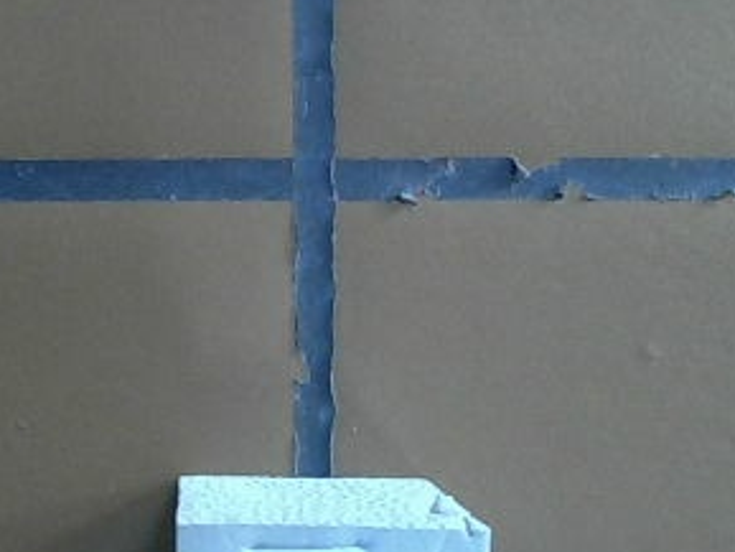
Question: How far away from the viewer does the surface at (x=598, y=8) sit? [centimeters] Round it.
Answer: 29 centimeters

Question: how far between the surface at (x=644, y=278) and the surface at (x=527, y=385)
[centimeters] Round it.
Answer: 4 centimeters

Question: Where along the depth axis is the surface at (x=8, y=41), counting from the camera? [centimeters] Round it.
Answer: 27 centimeters

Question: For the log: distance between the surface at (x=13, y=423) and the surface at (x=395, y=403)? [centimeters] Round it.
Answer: 9 centimeters

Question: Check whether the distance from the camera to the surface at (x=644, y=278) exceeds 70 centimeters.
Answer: No

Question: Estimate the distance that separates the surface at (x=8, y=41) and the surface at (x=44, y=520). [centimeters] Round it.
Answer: 11 centimeters

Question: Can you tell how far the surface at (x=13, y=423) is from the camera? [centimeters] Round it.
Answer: 27 centimeters

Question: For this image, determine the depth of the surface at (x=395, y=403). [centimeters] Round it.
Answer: 28 centimeters

